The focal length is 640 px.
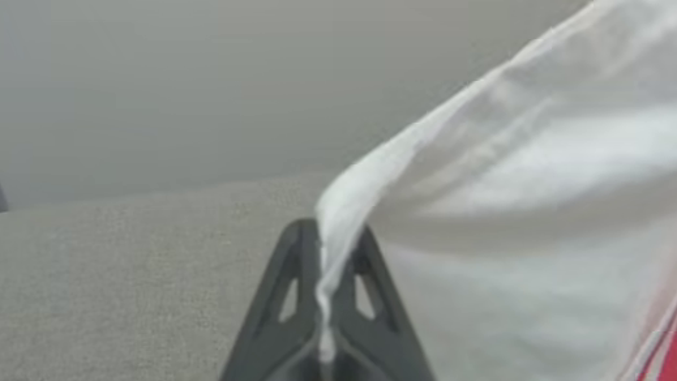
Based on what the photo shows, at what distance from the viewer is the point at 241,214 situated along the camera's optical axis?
466mm

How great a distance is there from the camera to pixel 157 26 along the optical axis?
63.1cm

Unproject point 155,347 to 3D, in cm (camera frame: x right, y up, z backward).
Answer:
(-10.8, -9.3, -36.9)

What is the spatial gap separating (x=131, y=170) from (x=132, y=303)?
38.1cm

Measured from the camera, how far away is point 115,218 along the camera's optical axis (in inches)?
18.45

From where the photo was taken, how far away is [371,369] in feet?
0.245

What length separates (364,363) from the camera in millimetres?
75

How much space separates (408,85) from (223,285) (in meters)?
0.403

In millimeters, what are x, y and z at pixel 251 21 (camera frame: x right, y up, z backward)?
(-90, 173, -647)

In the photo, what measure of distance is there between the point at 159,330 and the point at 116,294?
46 mm

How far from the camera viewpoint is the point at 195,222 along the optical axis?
46.0 centimetres

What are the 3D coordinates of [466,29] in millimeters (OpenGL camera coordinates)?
(137, 174, -697)

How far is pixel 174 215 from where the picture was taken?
46.9 cm

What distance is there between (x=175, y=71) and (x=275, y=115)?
124 millimetres

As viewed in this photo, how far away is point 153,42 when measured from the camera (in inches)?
25.25

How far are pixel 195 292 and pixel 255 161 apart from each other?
0.377 metres

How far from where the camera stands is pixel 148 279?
412 millimetres
